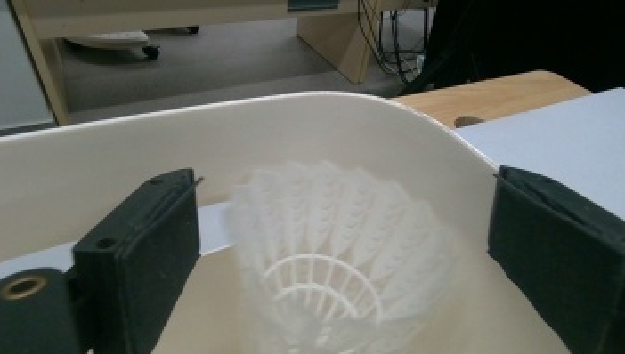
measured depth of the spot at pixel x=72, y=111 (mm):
1312
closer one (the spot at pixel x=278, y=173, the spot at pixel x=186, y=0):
spot at pixel x=278, y=173
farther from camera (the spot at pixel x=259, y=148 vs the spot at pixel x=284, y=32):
spot at pixel x=284, y=32
